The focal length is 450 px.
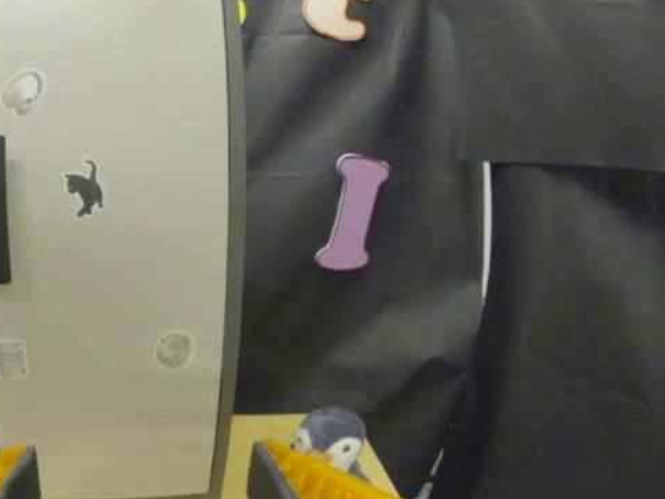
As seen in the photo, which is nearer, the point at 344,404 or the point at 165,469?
the point at 165,469

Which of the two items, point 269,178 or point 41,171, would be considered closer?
point 41,171

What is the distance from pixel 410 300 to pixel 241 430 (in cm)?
53.4

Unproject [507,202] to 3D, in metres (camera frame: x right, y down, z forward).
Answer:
(0.411, -0.119, 0.942)

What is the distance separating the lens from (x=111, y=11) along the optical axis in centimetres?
31.7

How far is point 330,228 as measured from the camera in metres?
1.01

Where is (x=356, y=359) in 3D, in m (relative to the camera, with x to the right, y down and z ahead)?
(0.074, 0.305, 1.096)

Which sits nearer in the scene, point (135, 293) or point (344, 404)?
point (135, 293)

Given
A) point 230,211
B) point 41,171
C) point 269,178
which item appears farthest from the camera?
point 269,178

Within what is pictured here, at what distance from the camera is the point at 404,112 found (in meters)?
1.02

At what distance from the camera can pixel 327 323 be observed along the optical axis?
1056 mm

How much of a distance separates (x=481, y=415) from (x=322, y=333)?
19.02 inches

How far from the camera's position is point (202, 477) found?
44.8cm

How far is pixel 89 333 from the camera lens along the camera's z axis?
1.147 feet

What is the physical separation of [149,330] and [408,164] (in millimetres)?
812

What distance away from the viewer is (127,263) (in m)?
0.36

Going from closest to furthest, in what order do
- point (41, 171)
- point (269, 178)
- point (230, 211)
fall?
point (41, 171) → point (230, 211) → point (269, 178)

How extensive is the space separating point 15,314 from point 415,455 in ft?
4.00

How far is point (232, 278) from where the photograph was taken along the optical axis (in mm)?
425

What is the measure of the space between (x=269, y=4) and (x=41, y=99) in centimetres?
80.7

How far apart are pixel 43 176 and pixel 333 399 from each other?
0.98m

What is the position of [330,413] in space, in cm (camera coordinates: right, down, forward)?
(1.2, 24.9, 57.6)

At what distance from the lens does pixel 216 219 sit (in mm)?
404
